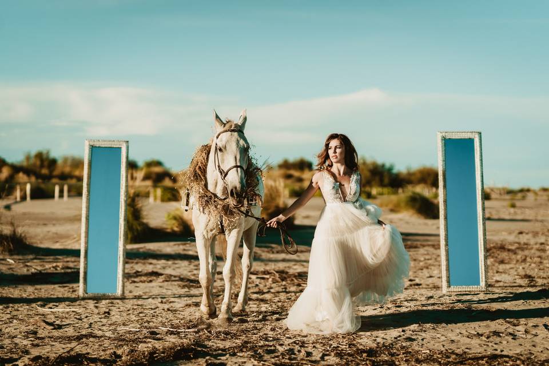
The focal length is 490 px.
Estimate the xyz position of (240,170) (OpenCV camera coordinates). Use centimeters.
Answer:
(-40, -15, 568)

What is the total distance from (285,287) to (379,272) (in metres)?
3.29

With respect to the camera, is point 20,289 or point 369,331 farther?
point 20,289

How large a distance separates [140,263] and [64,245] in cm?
355

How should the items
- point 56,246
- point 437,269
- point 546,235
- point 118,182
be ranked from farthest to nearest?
point 546,235 > point 56,246 > point 437,269 > point 118,182

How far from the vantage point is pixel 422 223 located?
22.2 metres

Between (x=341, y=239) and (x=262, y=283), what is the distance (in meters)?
4.00

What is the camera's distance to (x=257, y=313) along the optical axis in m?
6.86

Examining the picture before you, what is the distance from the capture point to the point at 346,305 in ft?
18.2

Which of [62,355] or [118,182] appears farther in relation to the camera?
[118,182]

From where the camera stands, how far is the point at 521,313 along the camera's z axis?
6488 millimetres

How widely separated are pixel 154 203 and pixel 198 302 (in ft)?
56.7

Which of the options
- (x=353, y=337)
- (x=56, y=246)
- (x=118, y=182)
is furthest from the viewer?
(x=56, y=246)

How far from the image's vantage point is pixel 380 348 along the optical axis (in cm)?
497

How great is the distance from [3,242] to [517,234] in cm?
1718

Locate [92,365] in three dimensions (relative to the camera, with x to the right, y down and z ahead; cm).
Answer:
(-168, 169, 451)

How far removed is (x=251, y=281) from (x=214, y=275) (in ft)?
9.79

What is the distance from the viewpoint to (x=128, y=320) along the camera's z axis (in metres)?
6.48

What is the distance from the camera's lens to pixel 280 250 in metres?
14.4

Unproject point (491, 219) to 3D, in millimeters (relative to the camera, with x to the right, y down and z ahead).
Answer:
(11081, 1854, 24938)

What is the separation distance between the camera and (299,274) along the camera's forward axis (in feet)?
33.9

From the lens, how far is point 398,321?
20.2 feet

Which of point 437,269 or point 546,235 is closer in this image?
point 437,269
